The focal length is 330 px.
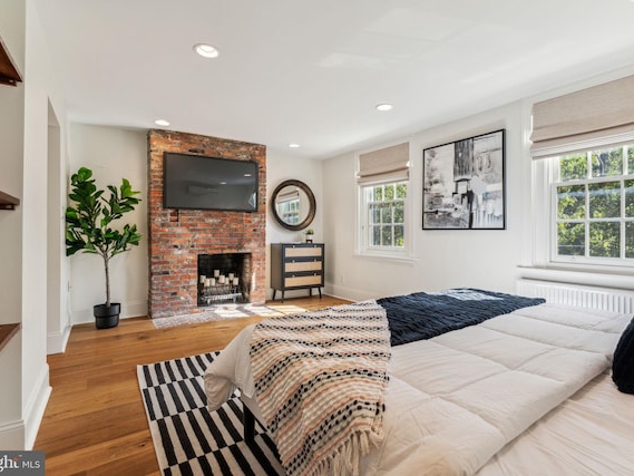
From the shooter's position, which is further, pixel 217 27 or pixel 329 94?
pixel 329 94

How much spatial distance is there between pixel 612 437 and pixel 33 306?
8.59 feet

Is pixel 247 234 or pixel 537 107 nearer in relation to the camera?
pixel 537 107

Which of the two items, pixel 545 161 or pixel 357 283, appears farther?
pixel 357 283

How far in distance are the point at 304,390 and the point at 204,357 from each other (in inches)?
83.0

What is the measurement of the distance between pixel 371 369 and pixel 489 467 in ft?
1.51

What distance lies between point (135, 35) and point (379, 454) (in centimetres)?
266

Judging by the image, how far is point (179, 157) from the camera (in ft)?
14.4

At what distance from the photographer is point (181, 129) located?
13.9 feet

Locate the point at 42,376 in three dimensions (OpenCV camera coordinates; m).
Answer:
(-1.75, 0.88, 2.18)

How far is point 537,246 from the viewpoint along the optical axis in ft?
9.96

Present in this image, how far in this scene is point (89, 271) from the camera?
4102 millimetres

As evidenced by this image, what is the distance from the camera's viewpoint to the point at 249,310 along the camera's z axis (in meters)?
4.64

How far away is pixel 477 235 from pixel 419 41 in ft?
6.80

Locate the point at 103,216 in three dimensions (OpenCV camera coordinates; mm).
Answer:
(-2586, -258, 4110)

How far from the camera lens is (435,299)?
246 cm

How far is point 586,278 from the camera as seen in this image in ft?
8.70

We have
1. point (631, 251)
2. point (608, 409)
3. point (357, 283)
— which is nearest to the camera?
point (608, 409)

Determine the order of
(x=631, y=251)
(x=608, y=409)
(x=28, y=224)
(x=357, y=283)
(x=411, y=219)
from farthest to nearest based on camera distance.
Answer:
(x=357, y=283) → (x=411, y=219) → (x=631, y=251) → (x=28, y=224) → (x=608, y=409)

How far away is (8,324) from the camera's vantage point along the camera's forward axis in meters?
1.62

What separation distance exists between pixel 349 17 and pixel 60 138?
2.67 metres

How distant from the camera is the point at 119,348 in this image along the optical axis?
3.18 meters

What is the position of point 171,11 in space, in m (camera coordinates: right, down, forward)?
(-0.85, -1.32, 1.96)
